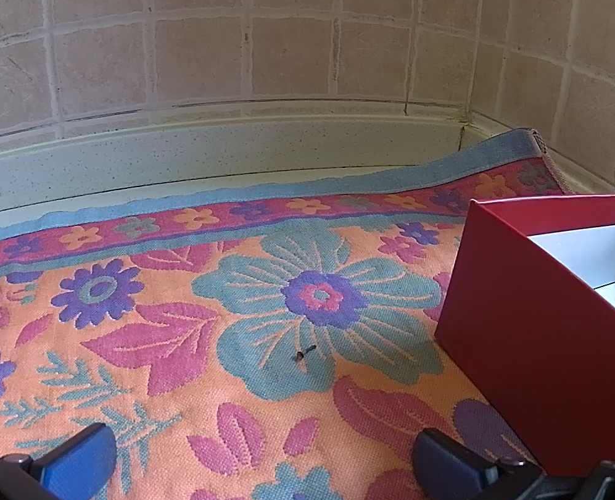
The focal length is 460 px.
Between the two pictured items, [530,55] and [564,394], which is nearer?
[564,394]

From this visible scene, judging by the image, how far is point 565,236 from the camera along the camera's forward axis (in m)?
0.211

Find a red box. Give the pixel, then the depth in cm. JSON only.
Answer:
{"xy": [556, 342], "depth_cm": 13.8}

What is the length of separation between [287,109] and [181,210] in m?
0.135

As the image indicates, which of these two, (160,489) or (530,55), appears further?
(530,55)

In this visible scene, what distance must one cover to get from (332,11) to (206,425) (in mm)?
330

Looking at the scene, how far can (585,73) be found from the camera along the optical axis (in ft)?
0.963

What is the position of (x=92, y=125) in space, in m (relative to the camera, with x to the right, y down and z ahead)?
(-0.163, -0.102, 0.324)

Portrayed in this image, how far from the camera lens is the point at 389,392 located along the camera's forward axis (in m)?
0.176

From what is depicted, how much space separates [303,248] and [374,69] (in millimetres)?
208

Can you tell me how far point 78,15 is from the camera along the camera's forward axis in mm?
280

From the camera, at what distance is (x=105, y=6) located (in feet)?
0.936

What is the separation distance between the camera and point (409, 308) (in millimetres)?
226

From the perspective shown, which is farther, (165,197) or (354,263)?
(165,197)

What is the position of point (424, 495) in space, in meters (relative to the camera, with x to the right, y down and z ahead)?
(0.041, 0.080, 0.134)

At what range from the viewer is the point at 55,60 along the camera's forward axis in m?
0.289

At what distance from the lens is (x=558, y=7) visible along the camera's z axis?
299 mm

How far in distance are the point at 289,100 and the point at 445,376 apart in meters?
0.269
